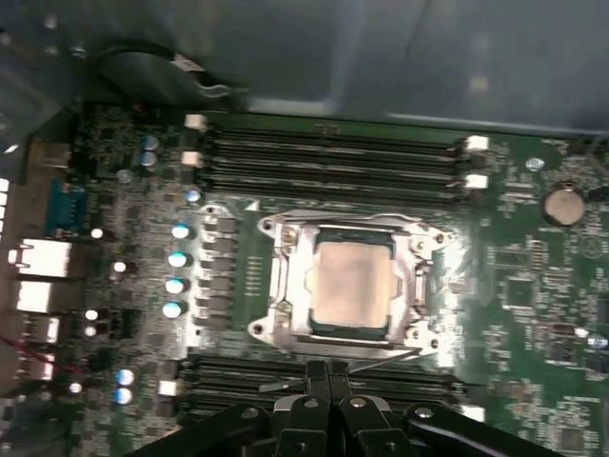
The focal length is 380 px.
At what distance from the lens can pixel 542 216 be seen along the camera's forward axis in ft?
0.68

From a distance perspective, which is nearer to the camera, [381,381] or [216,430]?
[216,430]

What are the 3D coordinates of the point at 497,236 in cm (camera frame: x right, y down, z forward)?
(10.7, 0.2, 20.6)

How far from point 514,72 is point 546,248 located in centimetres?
10.1

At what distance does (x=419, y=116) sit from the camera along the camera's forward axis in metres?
0.20

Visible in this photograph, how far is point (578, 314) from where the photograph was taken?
0.663 ft

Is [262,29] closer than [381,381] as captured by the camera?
Yes

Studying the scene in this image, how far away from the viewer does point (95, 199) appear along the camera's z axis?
0.21m

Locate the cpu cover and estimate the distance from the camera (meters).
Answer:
[286,286], 0.199 meters

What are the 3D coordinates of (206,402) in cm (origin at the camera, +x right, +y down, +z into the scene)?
(-4.9, 8.7, 19.4)

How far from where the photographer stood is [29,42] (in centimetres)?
14.0

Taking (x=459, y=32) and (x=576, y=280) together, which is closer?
(x=459, y=32)

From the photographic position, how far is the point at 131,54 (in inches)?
6.43

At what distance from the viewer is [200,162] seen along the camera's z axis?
0.639ft

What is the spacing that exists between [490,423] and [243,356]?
134mm

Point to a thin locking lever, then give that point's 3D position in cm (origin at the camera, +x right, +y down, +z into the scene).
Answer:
(390,360), at (4.6, 6.7, 19.7)

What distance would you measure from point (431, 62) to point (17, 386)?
0.24 meters

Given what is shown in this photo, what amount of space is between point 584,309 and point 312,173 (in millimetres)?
165

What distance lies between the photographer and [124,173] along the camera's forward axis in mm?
208
